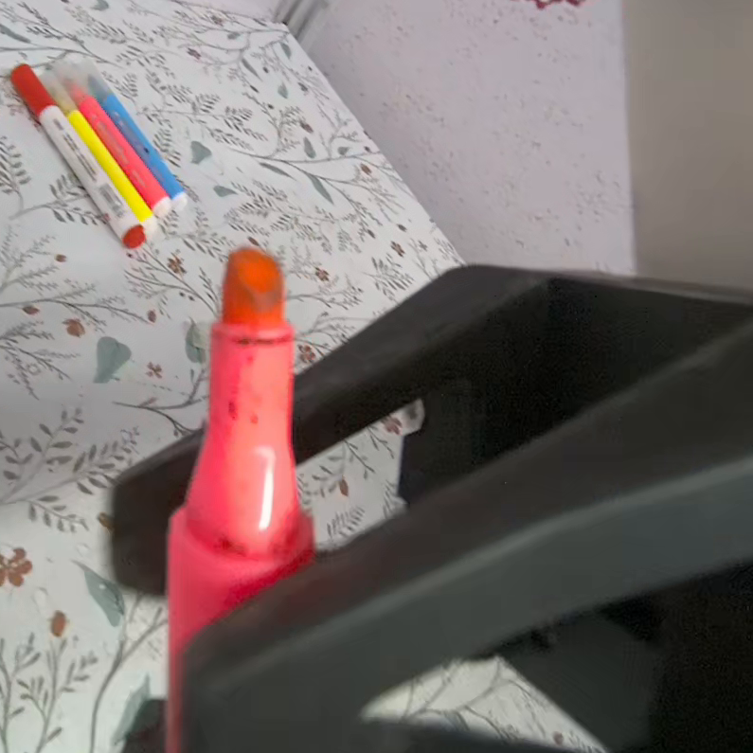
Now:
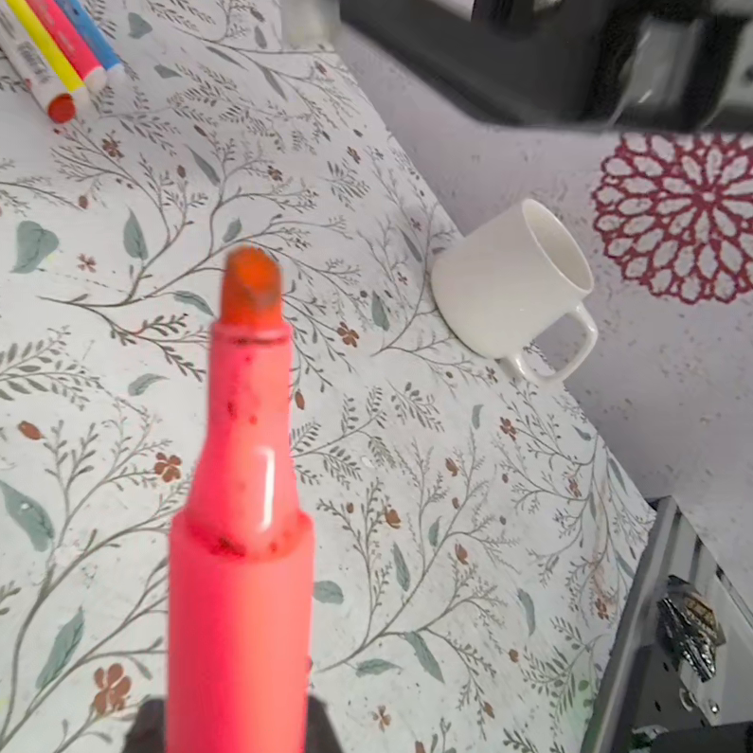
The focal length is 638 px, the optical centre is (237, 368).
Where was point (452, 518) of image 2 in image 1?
hidden
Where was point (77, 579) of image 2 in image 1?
[144, 651]
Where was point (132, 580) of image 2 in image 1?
hidden
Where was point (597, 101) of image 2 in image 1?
moved
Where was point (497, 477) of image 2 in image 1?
hidden
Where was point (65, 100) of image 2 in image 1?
[137, 229]
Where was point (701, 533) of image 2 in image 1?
out of view
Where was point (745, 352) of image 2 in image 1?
out of view
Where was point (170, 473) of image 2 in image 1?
hidden
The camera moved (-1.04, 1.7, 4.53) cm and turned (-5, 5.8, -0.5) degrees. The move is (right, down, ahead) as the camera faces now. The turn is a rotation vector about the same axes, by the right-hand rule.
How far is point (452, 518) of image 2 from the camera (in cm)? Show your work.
In image 1: hidden, so can't triangulate
Estimated depth ≈ 38.9 cm
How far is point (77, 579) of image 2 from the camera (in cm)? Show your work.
In image 1: (144, 651)
Lens distortion: small, but non-square pixels can throw off triangulation
Estimated depth ≈ 23.6 cm
